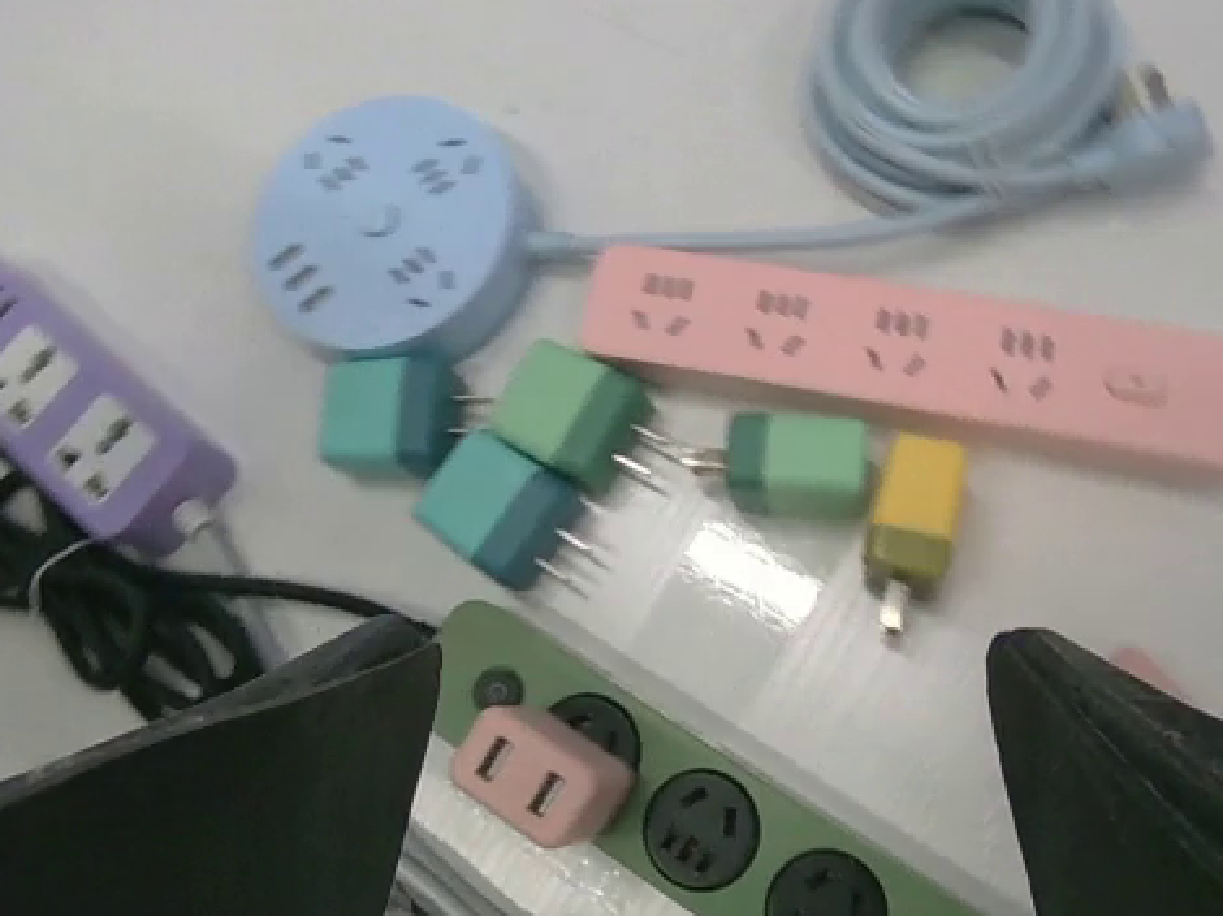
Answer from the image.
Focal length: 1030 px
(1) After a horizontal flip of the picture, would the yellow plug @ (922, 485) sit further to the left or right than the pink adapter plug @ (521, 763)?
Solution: left
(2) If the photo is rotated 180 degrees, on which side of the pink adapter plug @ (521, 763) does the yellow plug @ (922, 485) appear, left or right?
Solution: left
